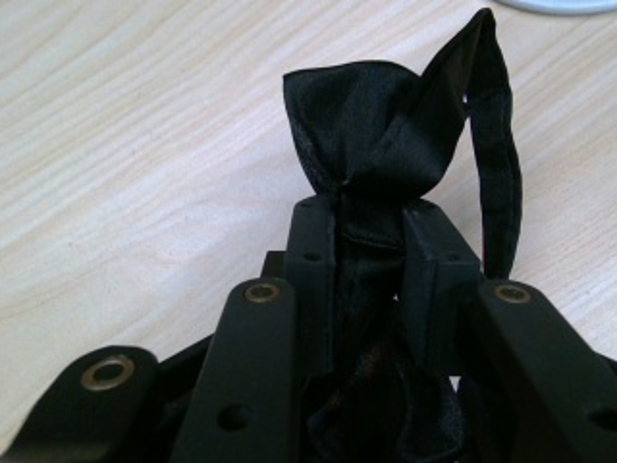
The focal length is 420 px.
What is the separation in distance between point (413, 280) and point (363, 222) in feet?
0.07

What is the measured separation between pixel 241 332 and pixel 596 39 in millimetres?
192

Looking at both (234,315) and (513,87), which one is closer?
(234,315)

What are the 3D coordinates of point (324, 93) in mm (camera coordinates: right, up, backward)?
(4, 35, -107)

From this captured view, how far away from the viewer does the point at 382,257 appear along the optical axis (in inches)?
3.91

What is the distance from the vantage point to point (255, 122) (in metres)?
0.18

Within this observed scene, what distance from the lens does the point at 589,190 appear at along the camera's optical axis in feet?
0.52

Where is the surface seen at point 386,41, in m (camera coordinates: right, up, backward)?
(0.034, 0.083, -0.181)

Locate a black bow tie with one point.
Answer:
[380, 124]

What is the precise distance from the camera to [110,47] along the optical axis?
0.20m

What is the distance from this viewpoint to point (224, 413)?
0.172 feet

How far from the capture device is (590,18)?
17.0 centimetres

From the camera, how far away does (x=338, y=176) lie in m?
0.11

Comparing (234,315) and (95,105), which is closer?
(234,315)

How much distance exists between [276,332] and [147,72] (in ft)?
0.56

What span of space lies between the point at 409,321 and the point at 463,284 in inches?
0.68

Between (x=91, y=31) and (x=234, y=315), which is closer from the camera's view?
(x=234, y=315)

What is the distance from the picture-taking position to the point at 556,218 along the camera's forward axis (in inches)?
6.18
